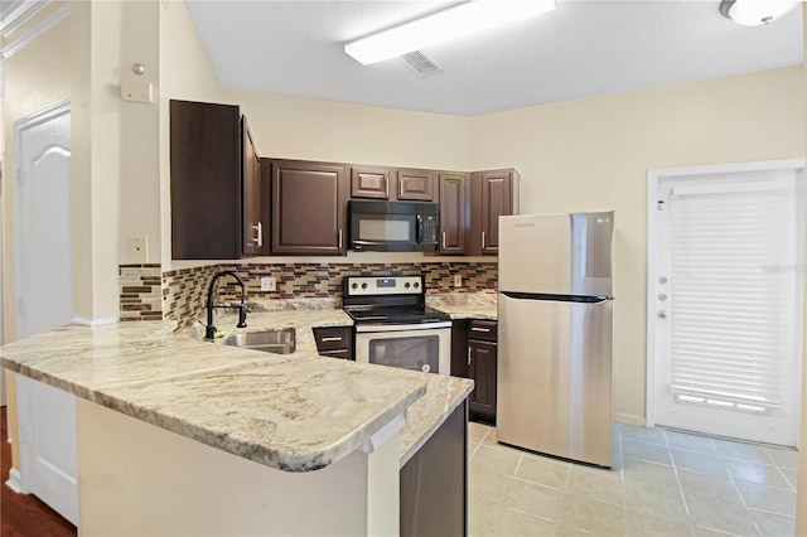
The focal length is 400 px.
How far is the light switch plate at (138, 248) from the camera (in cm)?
173.7
